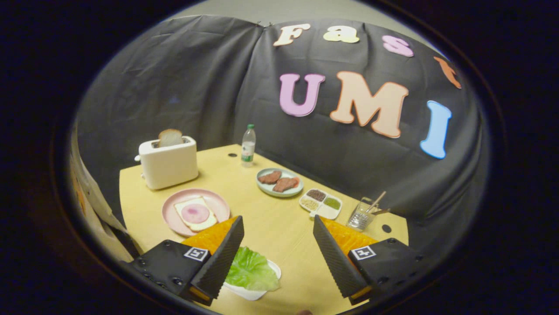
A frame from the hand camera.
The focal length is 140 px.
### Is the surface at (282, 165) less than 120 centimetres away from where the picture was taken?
Yes

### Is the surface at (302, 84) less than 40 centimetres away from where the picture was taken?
No

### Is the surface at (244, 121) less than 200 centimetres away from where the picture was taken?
Yes

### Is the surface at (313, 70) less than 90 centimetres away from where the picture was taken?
Yes

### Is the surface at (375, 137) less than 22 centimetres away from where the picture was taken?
No

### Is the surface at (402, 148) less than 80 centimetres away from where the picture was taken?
Yes

